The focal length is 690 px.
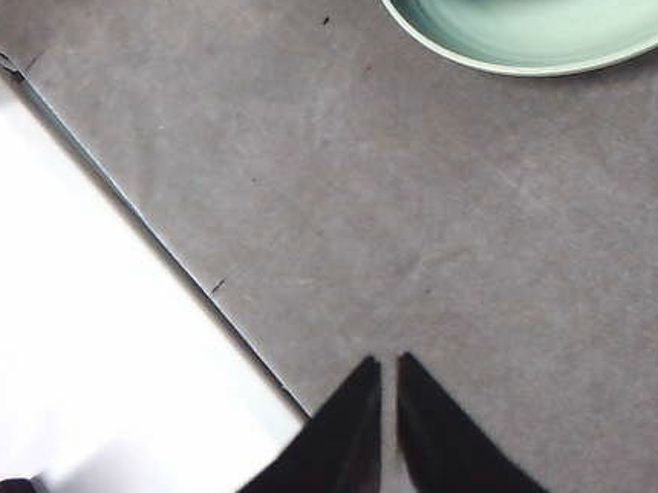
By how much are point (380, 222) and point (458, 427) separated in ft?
0.82

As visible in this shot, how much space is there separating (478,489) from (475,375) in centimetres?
23.1

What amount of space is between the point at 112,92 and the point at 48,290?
125 millimetres

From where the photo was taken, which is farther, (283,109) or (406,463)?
(283,109)

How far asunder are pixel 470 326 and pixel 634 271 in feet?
0.24

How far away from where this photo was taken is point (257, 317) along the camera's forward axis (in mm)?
356

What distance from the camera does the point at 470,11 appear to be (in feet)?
1.13

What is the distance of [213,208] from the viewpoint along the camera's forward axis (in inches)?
15.13

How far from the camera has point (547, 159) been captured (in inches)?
12.26

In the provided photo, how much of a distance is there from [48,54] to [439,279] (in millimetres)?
315

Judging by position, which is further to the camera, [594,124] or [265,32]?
[265,32]

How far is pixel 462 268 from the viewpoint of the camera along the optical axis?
317 millimetres

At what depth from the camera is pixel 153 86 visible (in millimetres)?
425

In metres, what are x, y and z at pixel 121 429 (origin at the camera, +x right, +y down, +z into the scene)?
(-0.105, 0.093, 0.370)

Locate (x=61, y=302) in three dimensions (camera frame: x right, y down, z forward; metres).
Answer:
(-0.150, 0.031, 0.408)

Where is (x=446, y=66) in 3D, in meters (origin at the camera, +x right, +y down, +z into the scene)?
(0.060, -0.092, 0.347)

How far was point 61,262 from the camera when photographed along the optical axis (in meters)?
0.41

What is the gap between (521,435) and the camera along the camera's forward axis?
0.950ft

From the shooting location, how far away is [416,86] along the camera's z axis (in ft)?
1.15

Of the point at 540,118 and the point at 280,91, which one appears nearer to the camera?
the point at 540,118

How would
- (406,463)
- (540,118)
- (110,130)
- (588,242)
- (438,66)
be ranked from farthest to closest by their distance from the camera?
(110,130) > (438,66) > (540,118) > (588,242) > (406,463)

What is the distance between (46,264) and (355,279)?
195mm

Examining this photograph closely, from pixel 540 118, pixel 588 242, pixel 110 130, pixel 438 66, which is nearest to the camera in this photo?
pixel 588 242
